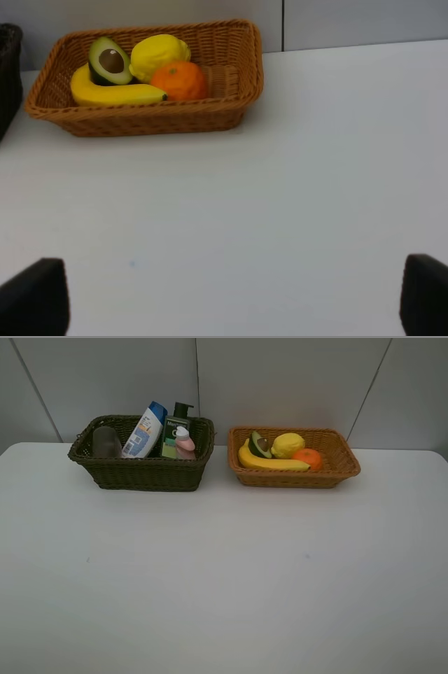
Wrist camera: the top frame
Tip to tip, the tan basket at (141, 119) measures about 30 cm.
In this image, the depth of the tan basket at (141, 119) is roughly 53 cm.
